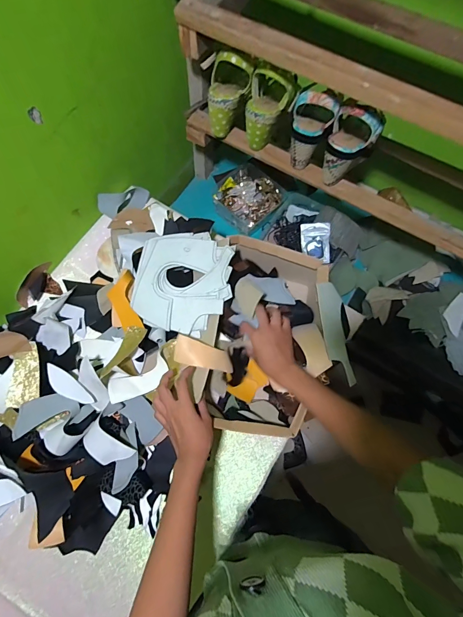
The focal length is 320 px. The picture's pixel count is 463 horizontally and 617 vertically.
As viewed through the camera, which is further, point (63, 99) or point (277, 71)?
point (277, 71)

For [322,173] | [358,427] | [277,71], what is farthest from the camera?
[322,173]

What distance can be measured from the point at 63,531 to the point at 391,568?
51.3cm

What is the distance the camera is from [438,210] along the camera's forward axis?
988 millimetres

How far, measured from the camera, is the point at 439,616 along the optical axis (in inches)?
8.29

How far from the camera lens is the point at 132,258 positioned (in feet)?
2.248

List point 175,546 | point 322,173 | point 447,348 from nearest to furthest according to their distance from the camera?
point 175,546 < point 322,173 < point 447,348

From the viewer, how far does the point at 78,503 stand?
53.8 centimetres

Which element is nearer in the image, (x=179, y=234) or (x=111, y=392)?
(x=111, y=392)

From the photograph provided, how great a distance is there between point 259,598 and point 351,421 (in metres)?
0.250

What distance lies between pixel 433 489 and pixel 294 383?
0.222 meters

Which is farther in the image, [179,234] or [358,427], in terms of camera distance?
[179,234]

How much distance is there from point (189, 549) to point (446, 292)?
0.856 meters

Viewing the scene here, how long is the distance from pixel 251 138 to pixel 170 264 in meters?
0.310

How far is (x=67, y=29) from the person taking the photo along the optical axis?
50.1cm

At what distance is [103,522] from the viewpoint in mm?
541

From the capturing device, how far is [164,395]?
1.669ft

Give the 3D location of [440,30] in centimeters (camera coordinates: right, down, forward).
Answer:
(32.5, -43.2, 55.1)

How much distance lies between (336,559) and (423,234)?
59.6 centimetres

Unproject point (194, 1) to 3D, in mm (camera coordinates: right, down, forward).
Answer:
(-63, -507, 565)

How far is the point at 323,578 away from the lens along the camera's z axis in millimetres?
250

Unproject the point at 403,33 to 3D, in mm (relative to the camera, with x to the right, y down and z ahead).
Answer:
(282, -453, 578)

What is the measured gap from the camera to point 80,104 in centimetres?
56.6
